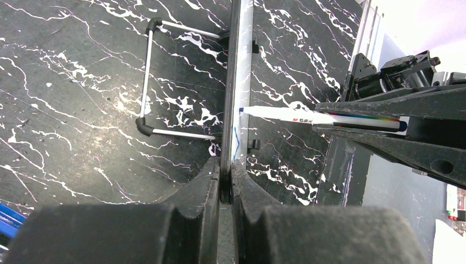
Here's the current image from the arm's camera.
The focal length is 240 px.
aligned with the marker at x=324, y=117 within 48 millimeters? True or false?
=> false
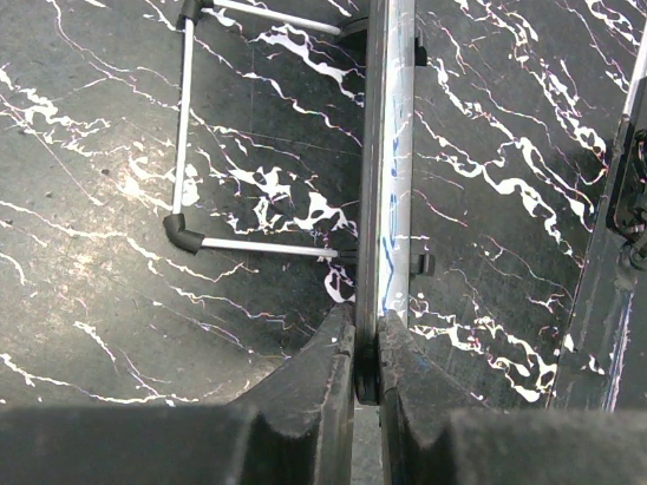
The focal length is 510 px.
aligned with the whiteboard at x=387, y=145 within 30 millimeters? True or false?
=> false
